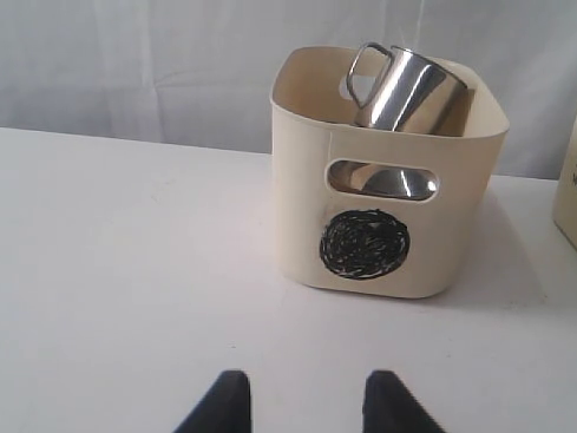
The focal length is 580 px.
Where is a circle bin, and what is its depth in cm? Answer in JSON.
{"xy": [345, 241], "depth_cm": 43.7}
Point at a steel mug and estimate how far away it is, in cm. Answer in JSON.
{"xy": [411, 99], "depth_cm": 53.0}
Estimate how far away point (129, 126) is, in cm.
76.7
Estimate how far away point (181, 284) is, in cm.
46.7
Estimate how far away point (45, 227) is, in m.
0.528
